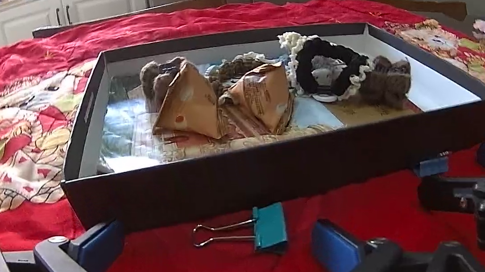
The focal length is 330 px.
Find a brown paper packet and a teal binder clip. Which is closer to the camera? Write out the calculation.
Brown paper packet: at (190, 108), depth ≈ 22.3 cm
Teal binder clip: at (269, 237), depth ≈ 15.8 cm
Compare the depths: 15.8 < 22.3
Closer: teal binder clip
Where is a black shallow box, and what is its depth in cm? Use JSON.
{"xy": [460, 110], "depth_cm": 18.1}
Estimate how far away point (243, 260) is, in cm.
15.3
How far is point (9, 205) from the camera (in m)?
0.189
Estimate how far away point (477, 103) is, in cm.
18.4
